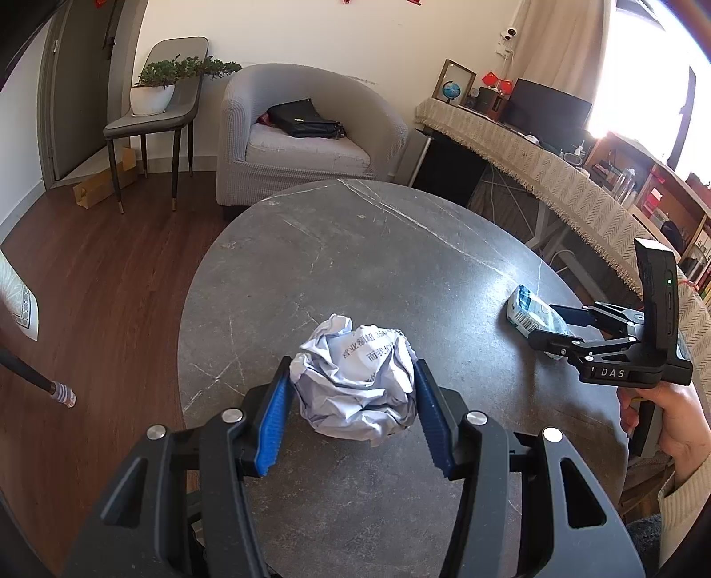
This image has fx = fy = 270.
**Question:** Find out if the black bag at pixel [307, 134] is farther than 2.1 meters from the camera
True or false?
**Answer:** false

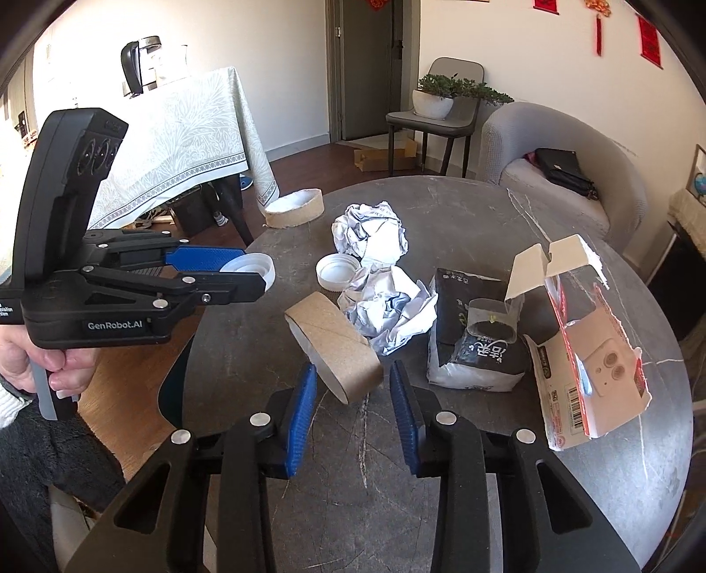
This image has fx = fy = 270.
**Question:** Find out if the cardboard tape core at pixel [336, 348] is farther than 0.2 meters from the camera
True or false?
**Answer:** false

